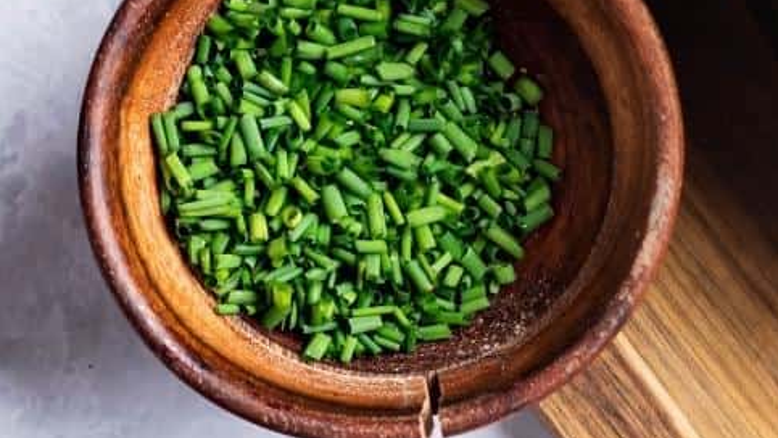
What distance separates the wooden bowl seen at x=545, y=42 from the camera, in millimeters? 508 millimeters.
